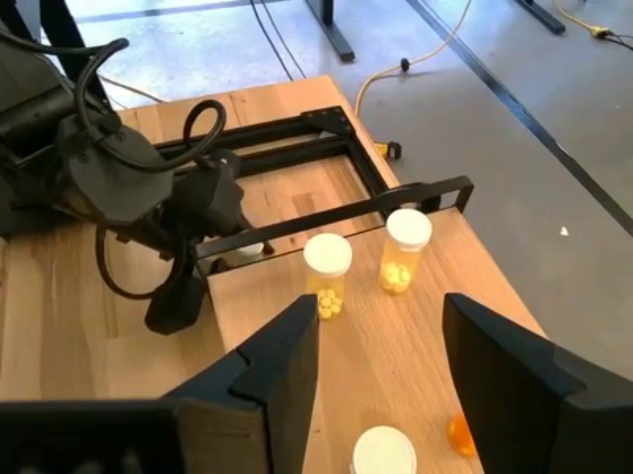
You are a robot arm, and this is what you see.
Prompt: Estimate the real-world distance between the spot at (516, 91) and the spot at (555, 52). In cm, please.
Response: 53 centimetres.

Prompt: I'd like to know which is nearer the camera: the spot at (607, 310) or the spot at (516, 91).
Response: The spot at (607, 310).

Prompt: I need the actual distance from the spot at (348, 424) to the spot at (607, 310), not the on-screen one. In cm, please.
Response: 149 centimetres.

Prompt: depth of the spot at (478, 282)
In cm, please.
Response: 29 centimetres.

